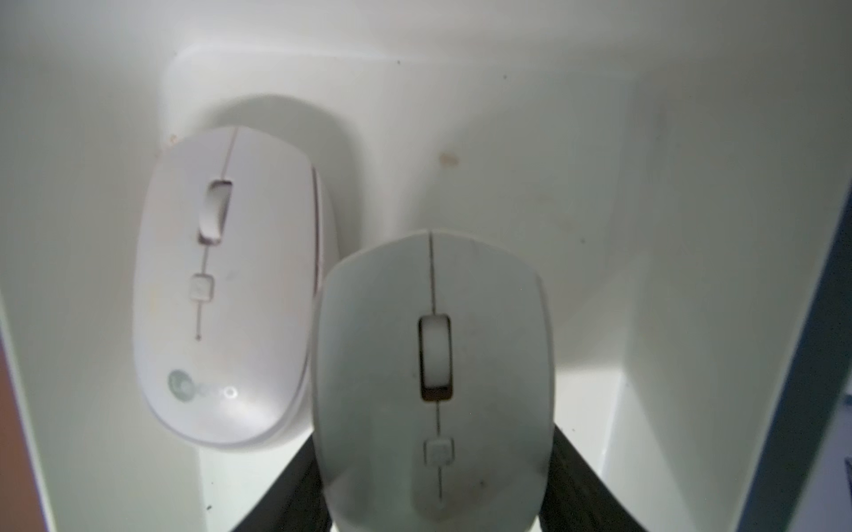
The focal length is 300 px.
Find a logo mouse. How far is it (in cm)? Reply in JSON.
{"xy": [221, 286], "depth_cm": 8.5}
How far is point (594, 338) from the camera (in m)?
0.107
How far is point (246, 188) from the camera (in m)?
0.086
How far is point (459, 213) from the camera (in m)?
0.102
